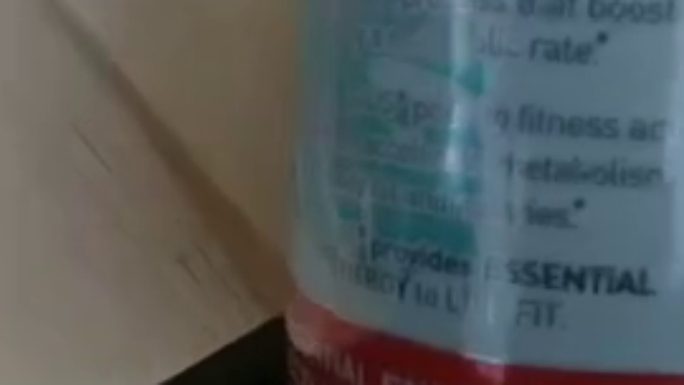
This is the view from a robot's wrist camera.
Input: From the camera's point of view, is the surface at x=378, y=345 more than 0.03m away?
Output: yes
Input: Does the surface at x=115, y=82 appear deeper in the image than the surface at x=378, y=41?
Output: yes
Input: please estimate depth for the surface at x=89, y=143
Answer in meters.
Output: 0.115m, roughly.
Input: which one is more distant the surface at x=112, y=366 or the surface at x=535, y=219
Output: Probably the surface at x=112, y=366.
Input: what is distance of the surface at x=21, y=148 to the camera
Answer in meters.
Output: Maybe 0.115m.
